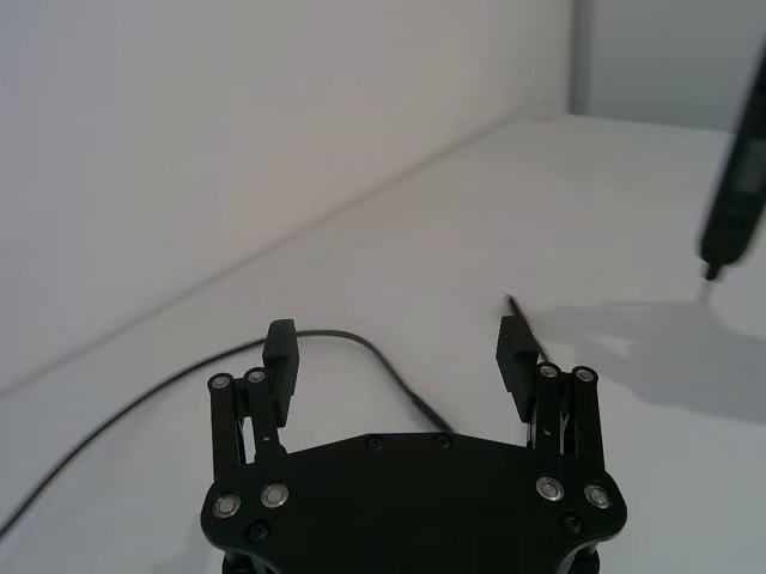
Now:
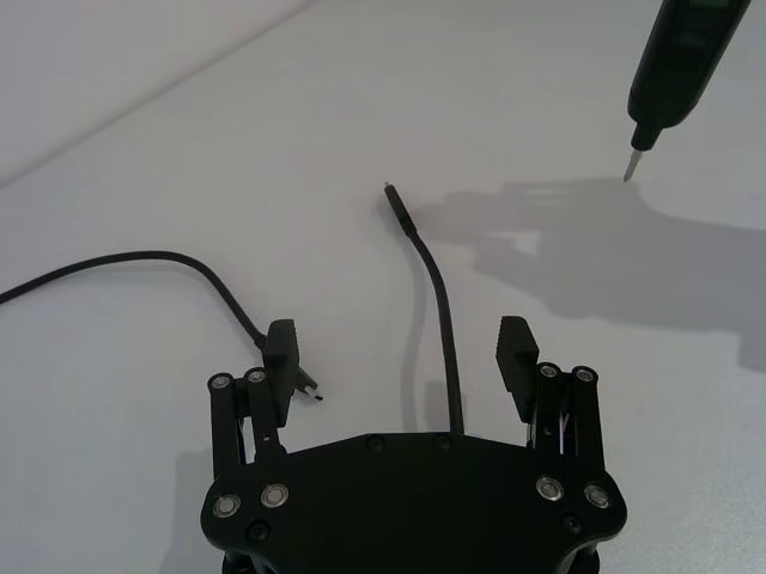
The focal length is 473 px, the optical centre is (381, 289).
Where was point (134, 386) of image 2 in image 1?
[326, 423]
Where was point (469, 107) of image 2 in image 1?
[571, 238]
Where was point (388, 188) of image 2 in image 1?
[510, 298]
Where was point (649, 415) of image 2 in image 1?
[721, 482]
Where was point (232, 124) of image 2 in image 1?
[384, 245]
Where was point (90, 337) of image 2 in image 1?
hidden
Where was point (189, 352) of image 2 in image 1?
[363, 404]
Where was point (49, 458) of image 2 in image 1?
hidden
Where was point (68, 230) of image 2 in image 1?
[273, 314]
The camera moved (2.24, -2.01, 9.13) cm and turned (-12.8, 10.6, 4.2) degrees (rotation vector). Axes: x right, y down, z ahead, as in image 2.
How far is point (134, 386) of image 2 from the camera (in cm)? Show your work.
Match in image 1: (326, 423)
Lens distortion: small
Without the rotation = (326, 423) rotated by (12.8, -10.6, -4.2) degrees = (244, 323)
Parallax in x = 244 - 134 = 110 px
Pixels from centre = 244 - 381 = -137 px
Depth = (focal length * move right - pixels from centre * move ahead) / parallax = (473 * 2.24 - (-137) * 9.13) / 110 = (1059.52 - (-1250.81)) / 110 = 2310.33 / 110 = 21.0 cm
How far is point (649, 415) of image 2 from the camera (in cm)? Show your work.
Match in image 1: (721, 482)
Lens distortion: small
Without the rotation = (721, 482) rotated by (12.8, -10.6, -4.2) degrees = (596, 336)
Parallax in y = 336 - 415 = -79 px
Pixels from centre = 336 - 289 = 47 px
Depth = (focal length * move down - pixels from centre * move ahead) / parallax = (473 * (-2.01) - 47 * 9.13) / (-79) = (-950.73 - 429.11) / (-79) = -1379.84 / (-79) = 17.5 cm
